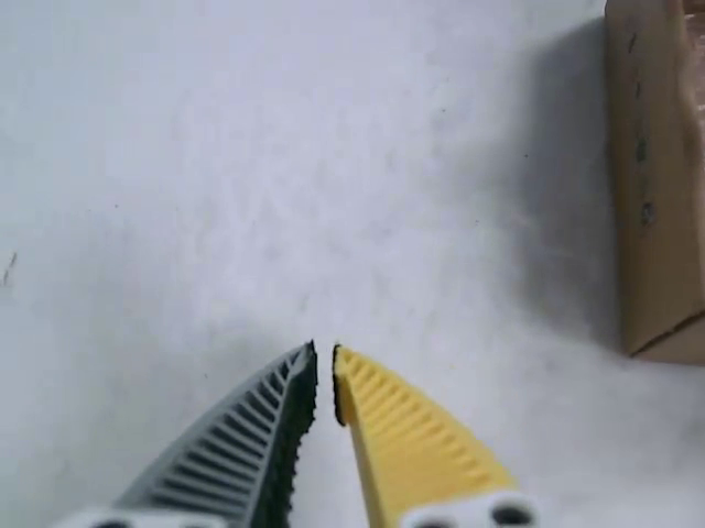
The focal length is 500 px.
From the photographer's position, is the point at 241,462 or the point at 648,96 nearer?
the point at 241,462

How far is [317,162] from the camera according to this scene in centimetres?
19.9

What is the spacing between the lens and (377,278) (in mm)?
177

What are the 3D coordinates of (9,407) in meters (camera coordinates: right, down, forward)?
(-0.120, 0.050, 0.173)

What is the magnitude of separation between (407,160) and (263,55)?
8.6 centimetres

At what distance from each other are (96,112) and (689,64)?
0.729ft

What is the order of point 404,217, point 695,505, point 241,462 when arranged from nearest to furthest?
point 241,462, point 695,505, point 404,217

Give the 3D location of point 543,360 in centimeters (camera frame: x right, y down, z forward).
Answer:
(6.1, 3.1, 16.1)

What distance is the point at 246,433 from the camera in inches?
3.71

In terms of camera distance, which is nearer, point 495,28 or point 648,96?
point 648,96

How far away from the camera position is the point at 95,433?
0.17m

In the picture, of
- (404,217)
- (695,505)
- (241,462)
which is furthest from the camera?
(404,217)

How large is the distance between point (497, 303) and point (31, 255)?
0.583ft

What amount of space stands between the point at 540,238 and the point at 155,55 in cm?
18.8

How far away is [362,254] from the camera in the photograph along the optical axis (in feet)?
0.60

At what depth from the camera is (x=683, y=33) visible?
0.449 ft

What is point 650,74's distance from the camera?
0.15 metres

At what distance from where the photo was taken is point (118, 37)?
9.34 inches

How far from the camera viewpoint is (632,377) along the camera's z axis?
0.16 metres

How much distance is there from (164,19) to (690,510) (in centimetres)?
28.2

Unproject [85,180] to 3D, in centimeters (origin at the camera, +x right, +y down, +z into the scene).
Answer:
(-11.1, -3.5, 20.7)

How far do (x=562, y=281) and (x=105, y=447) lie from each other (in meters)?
0.16

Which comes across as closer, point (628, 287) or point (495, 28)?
point (628, 287)
